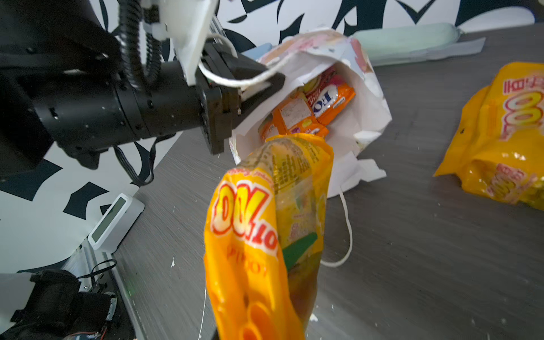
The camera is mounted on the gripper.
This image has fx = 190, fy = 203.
Of the two upright gridlines in a rule-of-thirds overlay, which one, right or left, is more distant from the yellow packet @ (486,142)?
A: left
B: right
A
If the gripper swept sideways toward the orange snack packet @ (327,91), which of its sides, right or left, would the gripper reach last, as seen from the camera?
A: left
B: right
B
Picture this frame reflected across its vertical center line. On which side of the orange snack packet @ (327,91), left or right, does the yellow packet @ (486,142) land?
A: left
B: right
A
